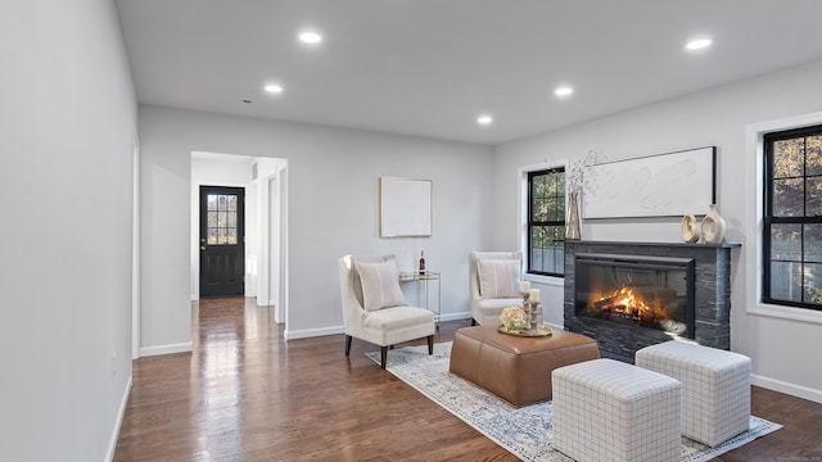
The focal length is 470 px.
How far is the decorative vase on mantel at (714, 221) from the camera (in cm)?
384.4
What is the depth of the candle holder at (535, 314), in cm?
375.8
